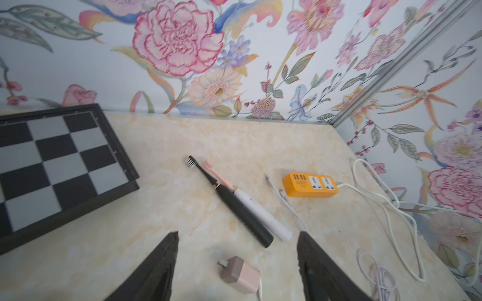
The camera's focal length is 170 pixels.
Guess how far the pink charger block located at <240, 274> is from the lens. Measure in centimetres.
About 23.2 centimetres.
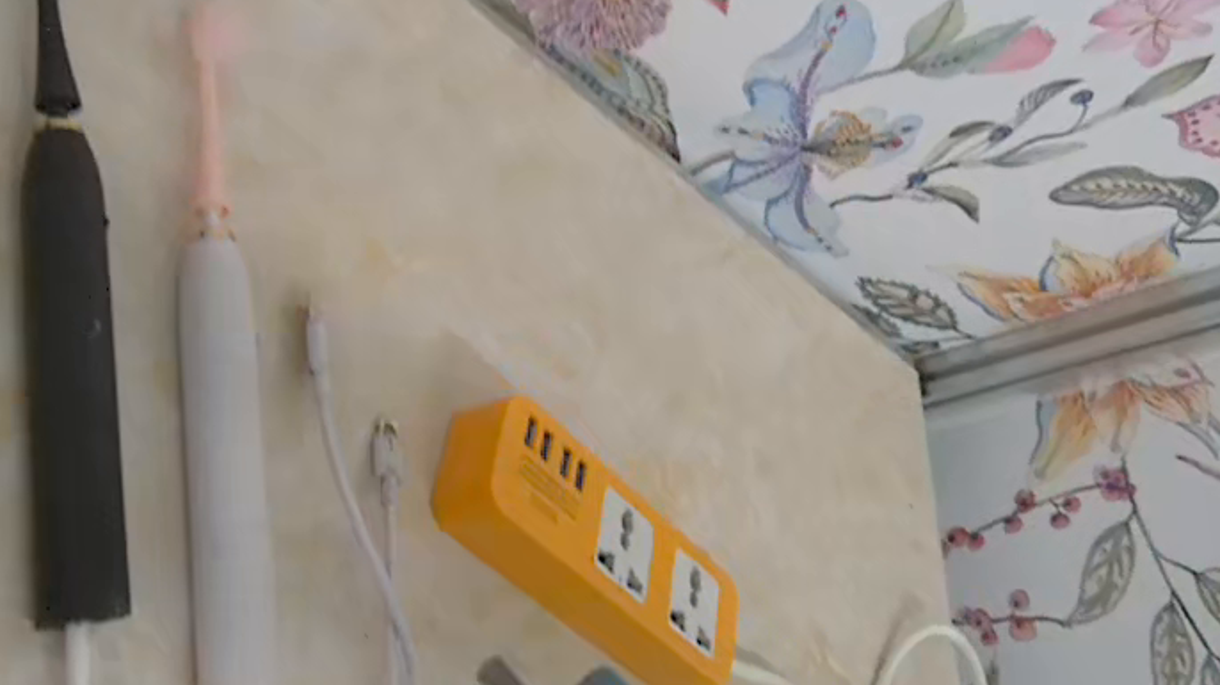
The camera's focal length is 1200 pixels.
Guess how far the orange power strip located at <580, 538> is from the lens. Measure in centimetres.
About 46.4 centimetres.
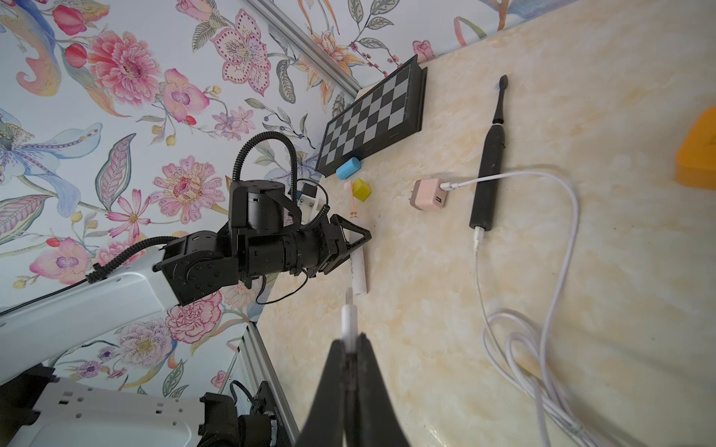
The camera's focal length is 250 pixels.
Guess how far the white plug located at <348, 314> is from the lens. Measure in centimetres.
About 9.1 centimetres.
